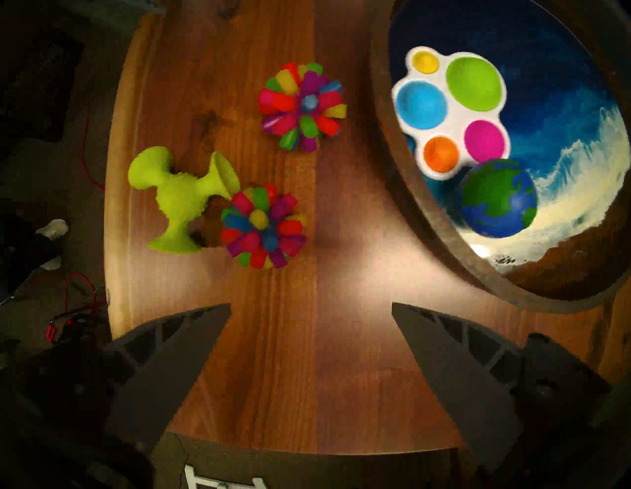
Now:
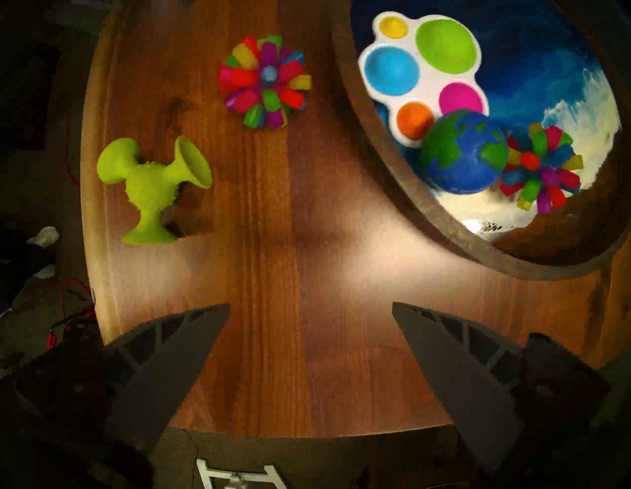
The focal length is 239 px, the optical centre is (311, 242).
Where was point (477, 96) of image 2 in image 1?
[500, 135]
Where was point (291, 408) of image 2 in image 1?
[297, 423]
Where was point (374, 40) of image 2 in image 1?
[406, 74]
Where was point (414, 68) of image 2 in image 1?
[443, 104]
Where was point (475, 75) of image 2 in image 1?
[500, 114]
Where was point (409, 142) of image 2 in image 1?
[435, 175]
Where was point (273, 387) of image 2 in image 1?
[281, 402]
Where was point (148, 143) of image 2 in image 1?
[181, 154]
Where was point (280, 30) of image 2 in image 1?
[317, 55]
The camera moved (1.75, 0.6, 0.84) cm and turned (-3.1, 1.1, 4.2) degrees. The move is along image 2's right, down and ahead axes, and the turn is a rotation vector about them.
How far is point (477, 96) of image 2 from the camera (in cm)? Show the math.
Same point in image 1: (500, 135)
Lens distortion: too large to triangulate
Depth ≈ 18.8 cm
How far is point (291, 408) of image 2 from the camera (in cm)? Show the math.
Same point in image 1: (297, 423)
Lens distortion: too large to triangulate
Depth ≈ 25.8 cm
